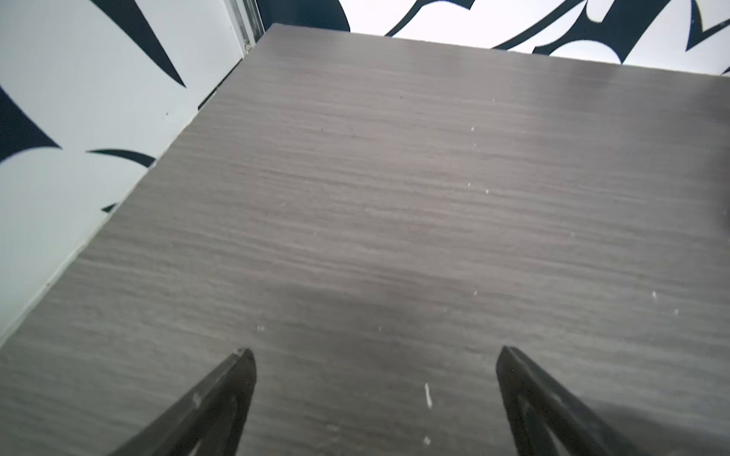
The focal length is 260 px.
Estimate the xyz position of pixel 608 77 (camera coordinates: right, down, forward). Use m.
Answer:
(0.292, -0.164, 0.314)

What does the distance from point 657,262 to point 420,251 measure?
16.5 cm

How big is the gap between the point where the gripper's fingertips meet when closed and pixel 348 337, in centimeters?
5.6

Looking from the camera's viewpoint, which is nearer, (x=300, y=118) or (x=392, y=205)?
(x=392, y=205)

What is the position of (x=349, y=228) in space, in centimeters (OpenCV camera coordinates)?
(-1.6, 0.7, 18.8)

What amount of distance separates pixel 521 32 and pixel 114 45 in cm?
46.0

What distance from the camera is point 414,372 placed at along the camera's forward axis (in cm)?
13.9

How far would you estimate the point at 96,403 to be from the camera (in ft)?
0.425

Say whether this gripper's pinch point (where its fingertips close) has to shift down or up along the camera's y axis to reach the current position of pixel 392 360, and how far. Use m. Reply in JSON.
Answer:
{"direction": "down", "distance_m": 0.023}

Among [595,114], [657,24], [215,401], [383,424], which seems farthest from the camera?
[657,24]

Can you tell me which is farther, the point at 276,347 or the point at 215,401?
the point at 276,347

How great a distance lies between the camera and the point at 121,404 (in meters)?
0.129

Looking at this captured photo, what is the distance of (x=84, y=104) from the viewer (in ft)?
0.766

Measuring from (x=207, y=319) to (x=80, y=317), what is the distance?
77 millimetres

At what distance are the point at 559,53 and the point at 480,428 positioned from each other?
42.9 cm

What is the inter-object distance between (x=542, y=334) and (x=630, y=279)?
7.9cm

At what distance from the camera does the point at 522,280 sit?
16.8 centimetres

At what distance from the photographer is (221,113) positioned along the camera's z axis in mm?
265

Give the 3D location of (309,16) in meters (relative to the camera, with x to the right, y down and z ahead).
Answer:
(-0.091, -0.275, 0.371)

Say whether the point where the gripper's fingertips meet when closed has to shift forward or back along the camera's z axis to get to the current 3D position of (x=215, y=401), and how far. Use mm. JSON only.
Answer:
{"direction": "back", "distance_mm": 21}

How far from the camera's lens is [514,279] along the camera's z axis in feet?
0.554

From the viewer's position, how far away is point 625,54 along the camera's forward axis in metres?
0.332

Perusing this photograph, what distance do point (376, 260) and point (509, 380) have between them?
10.0 centimetres

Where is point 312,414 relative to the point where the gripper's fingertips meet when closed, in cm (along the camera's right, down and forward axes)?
(-3.0, 4.2, 3.3)

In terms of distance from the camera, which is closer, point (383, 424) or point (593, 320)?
point (383, 424)

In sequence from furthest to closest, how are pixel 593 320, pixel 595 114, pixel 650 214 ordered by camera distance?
1. pixel 595 114
2. pixel 650 214
3. pixel 593 320

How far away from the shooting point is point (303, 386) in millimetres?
135
